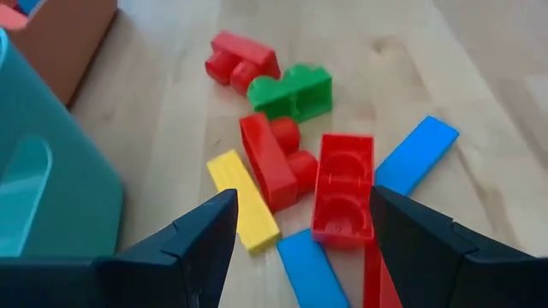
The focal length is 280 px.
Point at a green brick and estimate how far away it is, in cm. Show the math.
Location: (295, 97)
Edges: (254, 107), (330, 82)
Span in pixels = √((330 − 254)² + (107 − 82)²) = 80 px
True span ≈ 6.1 cm
Depth = focal length × true span ÷ span in pixels = 280 × 6.1 ÷ 80 = 21.4 cm
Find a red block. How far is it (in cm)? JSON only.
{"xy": [284, 165], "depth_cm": 17.3}
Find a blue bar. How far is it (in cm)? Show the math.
Location: (312, 278)
Edges: (292, 285), (330, 266)
Span in pixels = √((330 − 292)² + (285 − 266)²) = 42 px
True span ≈ 2.3 cm
Depth = focal length × true span ÷ span in pixels = 280 × 2.3 ÷ 42 = 15.3 cm
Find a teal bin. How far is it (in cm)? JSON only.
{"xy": [62, 192], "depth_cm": 13.9}
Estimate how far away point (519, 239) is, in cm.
16.0
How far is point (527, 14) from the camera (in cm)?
25.9
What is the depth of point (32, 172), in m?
0.221
